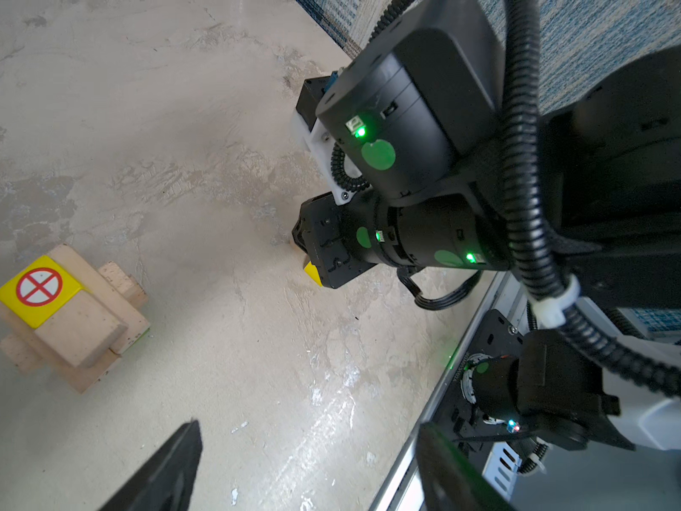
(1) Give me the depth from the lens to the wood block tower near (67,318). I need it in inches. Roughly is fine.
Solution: It's 6 in away.
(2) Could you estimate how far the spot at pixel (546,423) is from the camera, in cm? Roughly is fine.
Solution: Somewhere near 26 cm.
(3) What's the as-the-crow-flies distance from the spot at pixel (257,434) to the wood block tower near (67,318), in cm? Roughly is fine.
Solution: Looks like 19 cm.
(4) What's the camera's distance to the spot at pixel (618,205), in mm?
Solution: 104 mm, roughly.
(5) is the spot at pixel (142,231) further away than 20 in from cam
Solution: No
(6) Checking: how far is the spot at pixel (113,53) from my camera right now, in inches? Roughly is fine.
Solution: Roughly 13 in.
